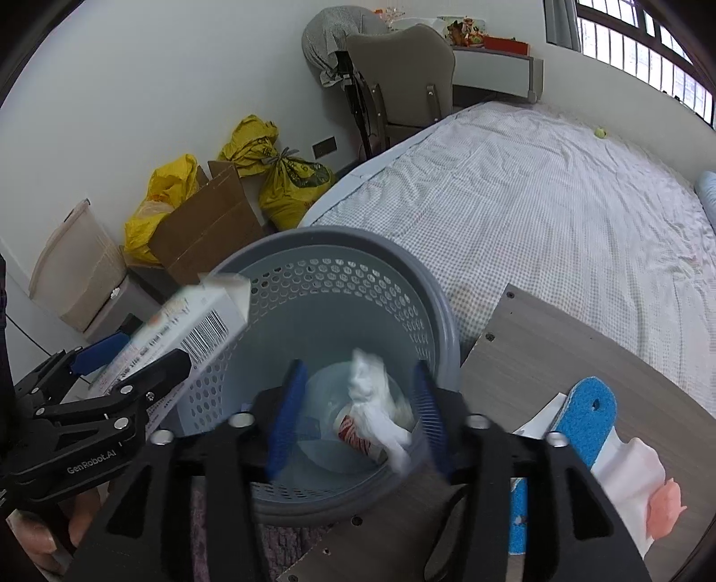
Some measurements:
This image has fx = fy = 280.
I want to know how far point column 536, row 216 is from the camera.
I'd estimate 40.3 centimeters.
Order point column 373, row 256 and point column 543, row 331 by distance to the camera: which is closest?
It looks like point column 543, row 331 is nearer.
distance camera point column 337, row 227
Estimated at 26.5 centimeters.
closer to camera: point column 195, row 216 or point column 318, row 327?
point column 318, row 327
Has point column 236, row 257 got more than 11 centimeters of space between it and the camera? Yes or no?
yes
How far from point column 337, row 227 is point column 236, row 257?
Around 11.1 centimeters.
Calculate the distance from point column 318, row 327 to point column 543, row 331.
Straight line: 27.4 centimeters.
